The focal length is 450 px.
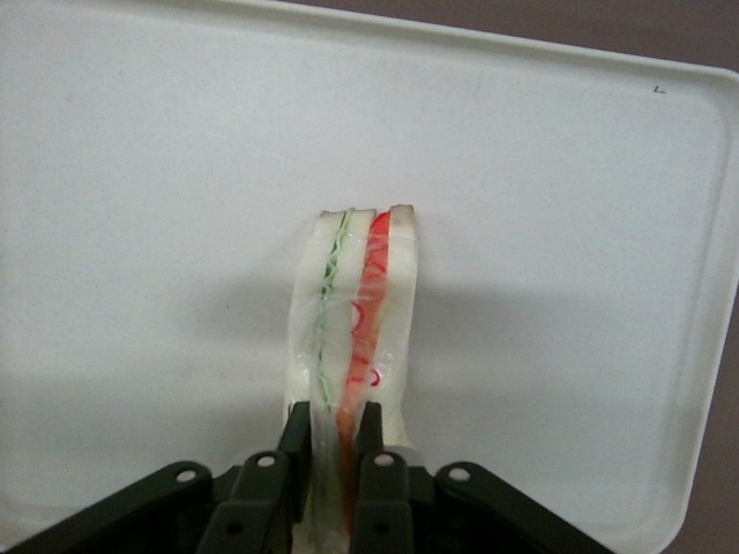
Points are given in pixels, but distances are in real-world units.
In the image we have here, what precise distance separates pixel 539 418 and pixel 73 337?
24.1 cm

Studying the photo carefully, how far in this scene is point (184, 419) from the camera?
0.225 m

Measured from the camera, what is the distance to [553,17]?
0.693ft

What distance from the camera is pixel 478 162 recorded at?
21.8 centimetres

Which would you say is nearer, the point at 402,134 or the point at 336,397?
the point at 336,397

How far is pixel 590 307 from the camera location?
234 millimetres

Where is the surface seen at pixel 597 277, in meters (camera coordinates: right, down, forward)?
(0.117, -0.003, 0.231)

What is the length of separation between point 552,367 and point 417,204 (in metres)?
0.113

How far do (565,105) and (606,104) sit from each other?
0.84 inches

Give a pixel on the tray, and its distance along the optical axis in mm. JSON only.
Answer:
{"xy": [151, 173], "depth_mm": 206}

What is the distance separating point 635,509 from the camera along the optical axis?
255 mm

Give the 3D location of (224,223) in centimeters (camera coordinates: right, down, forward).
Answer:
(-7.0, -2.8, 21.2)

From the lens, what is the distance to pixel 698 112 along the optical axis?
0.223 metres

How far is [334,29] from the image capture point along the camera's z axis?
203 millimetres

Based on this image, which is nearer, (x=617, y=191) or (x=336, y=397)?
(x=336, y=397)

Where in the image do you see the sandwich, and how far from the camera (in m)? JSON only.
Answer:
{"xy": [352, 313], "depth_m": 0.163}

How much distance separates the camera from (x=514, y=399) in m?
0.238

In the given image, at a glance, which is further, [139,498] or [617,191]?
[617,191]

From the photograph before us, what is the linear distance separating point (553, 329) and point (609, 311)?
0.103 ft
